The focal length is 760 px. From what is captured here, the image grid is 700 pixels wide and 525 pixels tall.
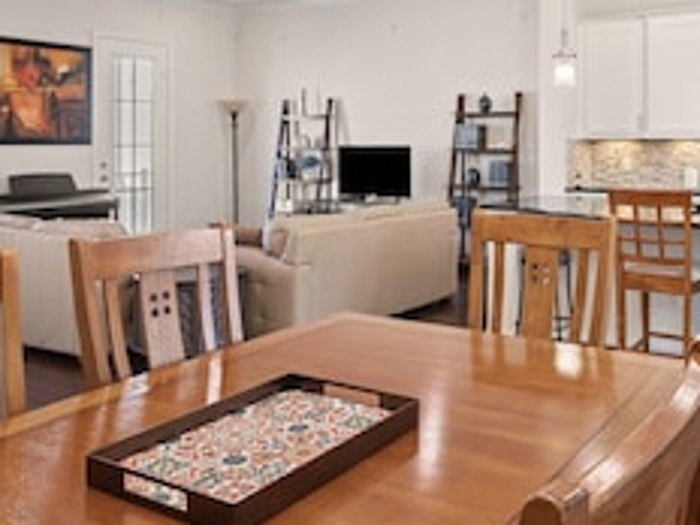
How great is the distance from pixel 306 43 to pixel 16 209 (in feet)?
11.8

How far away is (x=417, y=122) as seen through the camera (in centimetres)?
795

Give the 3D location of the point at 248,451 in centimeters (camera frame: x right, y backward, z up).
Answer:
(-15, -137, -30)

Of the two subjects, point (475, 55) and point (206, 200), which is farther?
point (206, 200)

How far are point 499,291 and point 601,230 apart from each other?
405mm

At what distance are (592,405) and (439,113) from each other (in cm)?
650

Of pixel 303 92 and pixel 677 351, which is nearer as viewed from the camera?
pixel 677 351

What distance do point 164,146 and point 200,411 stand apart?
7483mm

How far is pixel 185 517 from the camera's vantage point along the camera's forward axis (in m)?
1.18

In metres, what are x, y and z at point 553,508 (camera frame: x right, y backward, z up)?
(0.14, -0.55, -0.16)

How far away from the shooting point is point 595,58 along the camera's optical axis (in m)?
6.24

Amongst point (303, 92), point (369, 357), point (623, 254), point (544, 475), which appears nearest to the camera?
point (544, 475)

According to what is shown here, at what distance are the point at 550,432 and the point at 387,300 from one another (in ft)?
12.9

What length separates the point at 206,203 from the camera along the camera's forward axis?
9.16 metres

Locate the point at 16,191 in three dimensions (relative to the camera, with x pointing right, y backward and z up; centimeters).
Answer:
(-287, -708, 70)

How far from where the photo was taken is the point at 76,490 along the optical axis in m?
1.29

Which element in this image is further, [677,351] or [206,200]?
[206,200]

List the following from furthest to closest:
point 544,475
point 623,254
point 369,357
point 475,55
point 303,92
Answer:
point 303,92 → point 475,55 → point 623,254 → point 369,357 → point 544,475

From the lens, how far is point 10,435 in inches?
59.3

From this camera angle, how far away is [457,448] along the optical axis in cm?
139

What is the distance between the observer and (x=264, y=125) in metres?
9.21

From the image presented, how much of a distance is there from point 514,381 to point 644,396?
277mm

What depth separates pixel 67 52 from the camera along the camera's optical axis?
7.56 meters
